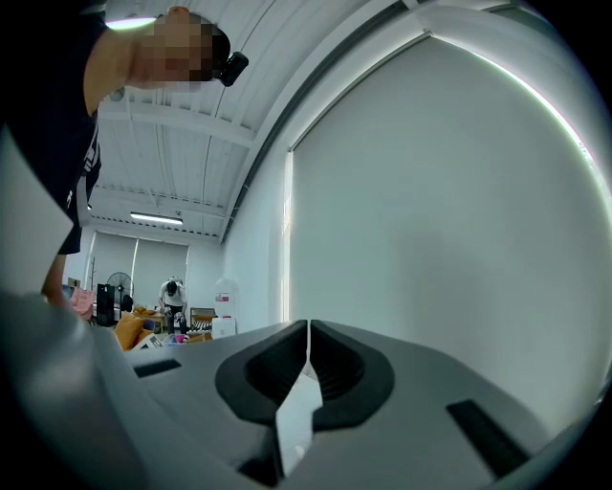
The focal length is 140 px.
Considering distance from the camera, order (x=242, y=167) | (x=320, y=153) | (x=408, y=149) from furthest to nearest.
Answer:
(x=242, y=167)
(x=320, y=153)
(x=408, y=149)

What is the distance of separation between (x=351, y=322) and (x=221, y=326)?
1.731 metres

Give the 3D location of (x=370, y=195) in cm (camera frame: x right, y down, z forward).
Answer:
(29.2, -22.8, 61.4)

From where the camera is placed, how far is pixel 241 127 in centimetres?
135.0

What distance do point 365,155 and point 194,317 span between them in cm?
451.3

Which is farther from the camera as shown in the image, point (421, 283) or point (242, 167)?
point (242, 167)

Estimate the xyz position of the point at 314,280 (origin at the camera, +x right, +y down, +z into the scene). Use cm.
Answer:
(4.1, 20.7, 82.2)

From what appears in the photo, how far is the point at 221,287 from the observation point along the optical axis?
1.730 meters

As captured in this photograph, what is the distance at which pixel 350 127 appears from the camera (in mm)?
766

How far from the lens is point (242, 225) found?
205.0 centimetres

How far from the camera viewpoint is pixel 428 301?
1.210ft

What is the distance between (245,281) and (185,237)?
396.0 cm

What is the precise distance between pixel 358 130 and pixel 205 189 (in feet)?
9.026

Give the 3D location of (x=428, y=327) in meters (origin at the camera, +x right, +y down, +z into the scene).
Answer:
(0.394, 0.267, 0.347)

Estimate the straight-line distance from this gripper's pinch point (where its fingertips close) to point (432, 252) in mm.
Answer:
507

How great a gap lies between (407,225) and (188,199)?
11.677ft

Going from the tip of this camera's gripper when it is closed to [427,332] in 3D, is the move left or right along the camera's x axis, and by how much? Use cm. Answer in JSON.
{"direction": "right", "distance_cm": 40.0}

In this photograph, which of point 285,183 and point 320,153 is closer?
point 320,153

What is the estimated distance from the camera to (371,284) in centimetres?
54.8

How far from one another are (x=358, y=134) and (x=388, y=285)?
842 mm

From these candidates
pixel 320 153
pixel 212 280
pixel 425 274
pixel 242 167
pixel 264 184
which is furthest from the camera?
pixel 212 280

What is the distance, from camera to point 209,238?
4164 mm

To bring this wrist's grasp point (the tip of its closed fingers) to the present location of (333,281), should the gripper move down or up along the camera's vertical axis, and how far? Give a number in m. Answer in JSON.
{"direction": "down", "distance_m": 0.132}

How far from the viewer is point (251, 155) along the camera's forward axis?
5.134 feet

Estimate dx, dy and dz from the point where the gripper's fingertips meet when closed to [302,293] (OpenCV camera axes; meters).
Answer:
(-0.021, 0.251, 0.779)

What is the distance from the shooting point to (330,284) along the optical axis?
72.3 centimetres
